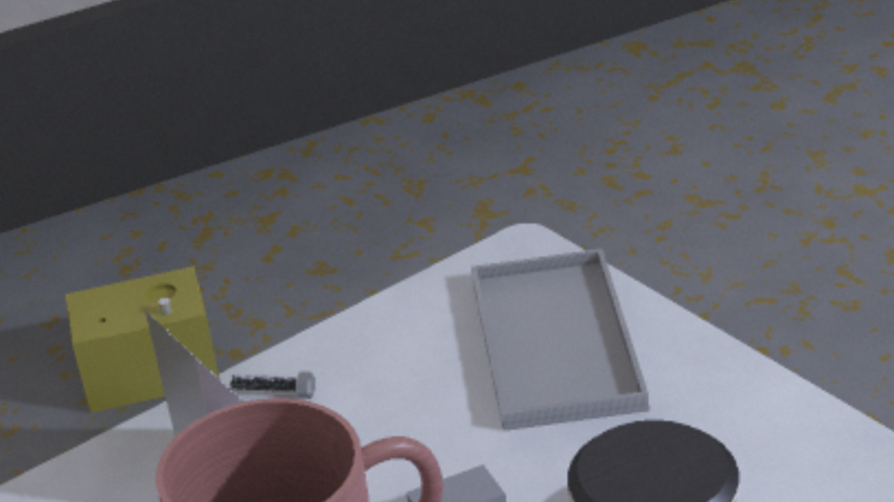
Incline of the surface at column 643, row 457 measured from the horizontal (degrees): 0
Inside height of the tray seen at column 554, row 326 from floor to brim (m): 0.008
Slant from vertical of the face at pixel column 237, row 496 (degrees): 0
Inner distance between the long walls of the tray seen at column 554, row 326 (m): 0.069
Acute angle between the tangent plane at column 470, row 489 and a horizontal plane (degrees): 0
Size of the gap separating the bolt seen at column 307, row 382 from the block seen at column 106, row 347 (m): 0.010
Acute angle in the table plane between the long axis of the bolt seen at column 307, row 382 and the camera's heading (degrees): 76
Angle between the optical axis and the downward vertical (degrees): 57
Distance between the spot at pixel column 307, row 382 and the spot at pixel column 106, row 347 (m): 0.107
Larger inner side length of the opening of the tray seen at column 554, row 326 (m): 0.131
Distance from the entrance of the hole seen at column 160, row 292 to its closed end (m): 0.003
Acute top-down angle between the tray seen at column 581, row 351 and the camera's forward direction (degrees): 2
